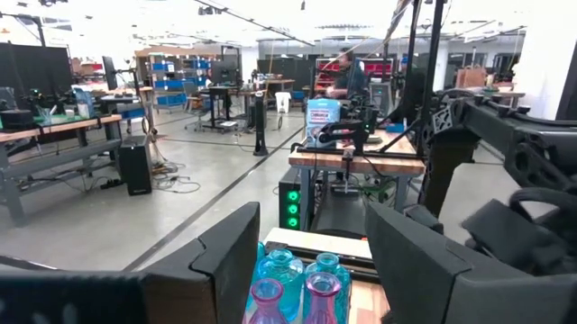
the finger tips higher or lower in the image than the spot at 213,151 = lower
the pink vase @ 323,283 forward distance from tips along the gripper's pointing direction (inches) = 6
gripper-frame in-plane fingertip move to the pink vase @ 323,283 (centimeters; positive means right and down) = (+2, +17)
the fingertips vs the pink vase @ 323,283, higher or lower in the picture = higher
